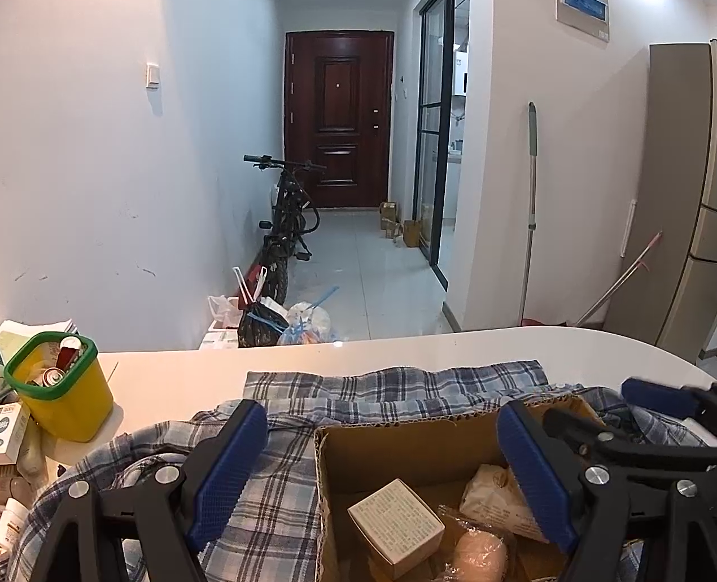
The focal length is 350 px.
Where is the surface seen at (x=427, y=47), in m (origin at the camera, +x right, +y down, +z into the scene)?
(0.516, -2.005, 2.289)

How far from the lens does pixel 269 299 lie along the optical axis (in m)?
1.82

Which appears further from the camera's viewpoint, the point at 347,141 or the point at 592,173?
the point at 347,141

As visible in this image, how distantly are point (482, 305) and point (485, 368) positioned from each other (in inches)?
50.28

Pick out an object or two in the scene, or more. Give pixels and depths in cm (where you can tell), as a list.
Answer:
- mop [530, 210]: 136.4 cm
- pale wrapped packet [488, 493]: 20.1 cm
- dark red door [338, 117]: 357.0 cm
- small white box [396, 527]: 17.8 cm
- bicycle [284, 227]

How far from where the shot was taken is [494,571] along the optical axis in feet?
0.51

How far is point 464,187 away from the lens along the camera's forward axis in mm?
1568

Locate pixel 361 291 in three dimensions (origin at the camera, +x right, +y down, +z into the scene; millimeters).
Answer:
(20, 0, 2237)

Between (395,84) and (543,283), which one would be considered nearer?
(543,283)

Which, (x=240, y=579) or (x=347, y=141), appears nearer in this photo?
(x=240, y=579)

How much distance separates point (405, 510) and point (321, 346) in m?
0.29

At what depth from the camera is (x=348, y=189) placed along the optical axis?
396.1 centimetres

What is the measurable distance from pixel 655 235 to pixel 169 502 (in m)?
1.95

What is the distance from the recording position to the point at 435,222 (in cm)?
249.6

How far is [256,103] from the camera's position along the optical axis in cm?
235.2

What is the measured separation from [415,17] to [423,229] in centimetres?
200.0

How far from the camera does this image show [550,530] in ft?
0.20

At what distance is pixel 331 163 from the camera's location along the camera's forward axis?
12.518ft
